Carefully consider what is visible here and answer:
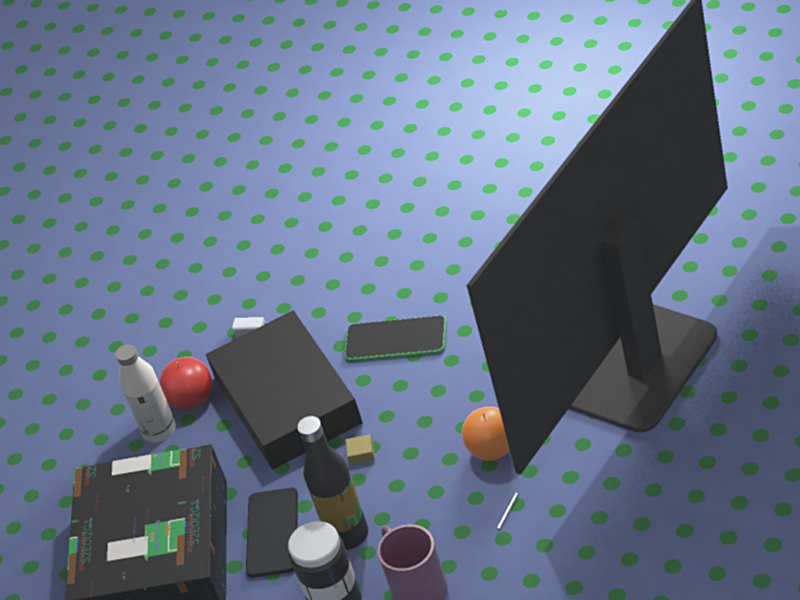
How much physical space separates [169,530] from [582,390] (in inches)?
24.25

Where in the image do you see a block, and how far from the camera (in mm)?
(360,449), 3164 mm

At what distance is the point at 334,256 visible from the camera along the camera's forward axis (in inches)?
136.99

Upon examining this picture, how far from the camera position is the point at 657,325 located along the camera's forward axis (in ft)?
10.581

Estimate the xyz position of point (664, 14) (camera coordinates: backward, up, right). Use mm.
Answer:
(-3722, 476, 441)

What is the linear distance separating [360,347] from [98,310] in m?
0.458

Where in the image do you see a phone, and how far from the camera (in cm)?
(270, 531), 310.8 cm

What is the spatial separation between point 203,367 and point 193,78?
2.470ft

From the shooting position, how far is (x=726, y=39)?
3646mm

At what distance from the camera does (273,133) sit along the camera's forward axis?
12.193 feet

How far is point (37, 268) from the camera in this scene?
3.603 metres

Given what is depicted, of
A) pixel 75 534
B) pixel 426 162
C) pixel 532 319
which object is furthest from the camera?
pixel 426 162

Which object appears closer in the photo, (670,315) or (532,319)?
(532,319)

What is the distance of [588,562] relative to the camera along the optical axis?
296.9cm

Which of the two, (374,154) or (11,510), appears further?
(374,154)

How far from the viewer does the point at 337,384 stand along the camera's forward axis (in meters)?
3.212

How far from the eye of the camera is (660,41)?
9.753ft

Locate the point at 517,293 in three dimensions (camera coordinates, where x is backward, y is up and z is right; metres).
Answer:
(-2.830, 0.008, 0.149)

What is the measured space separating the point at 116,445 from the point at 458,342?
0.528 meters
